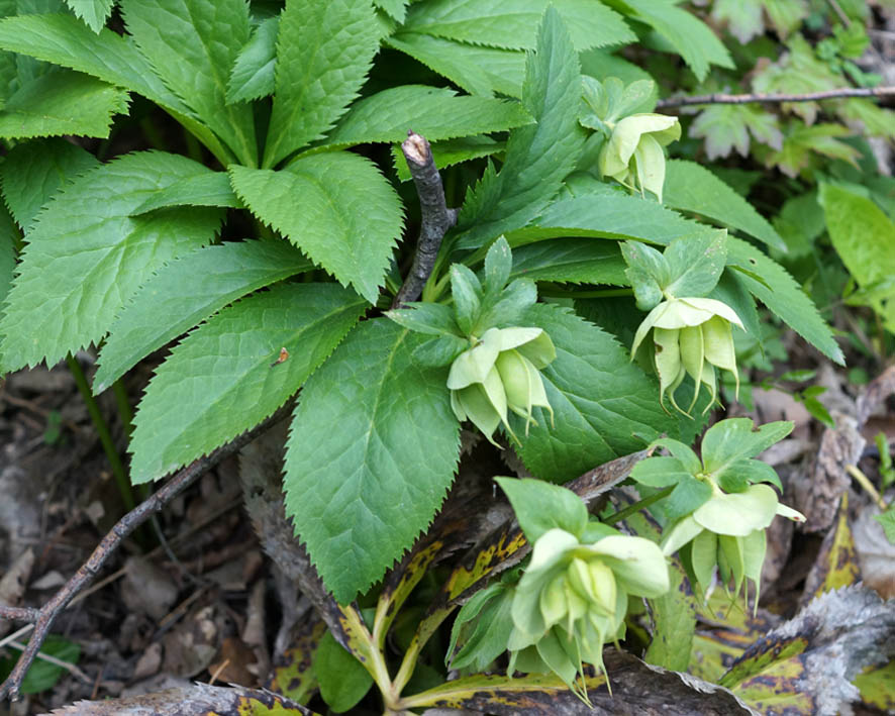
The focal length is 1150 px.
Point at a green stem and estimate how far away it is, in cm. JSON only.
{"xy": [102, 432], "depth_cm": 50.6}
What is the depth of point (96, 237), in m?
0.41
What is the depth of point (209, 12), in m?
0.43
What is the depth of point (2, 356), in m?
0.39
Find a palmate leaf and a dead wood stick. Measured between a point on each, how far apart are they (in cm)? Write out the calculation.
Palmate leaf: pixel (368, 455), depth ≈ 38.6 cm
Dead wood stick: pixel (428, 216), depth ≈ 40.6 cm
Gap in the image plane ≈ 8.5 cm
Depth gap = 40.6 - 38.6 = 2.0 cm
Distance = √(gap in the image plane² + depth gap²) = √(8.5² + 2.0²) = 8.7 cm
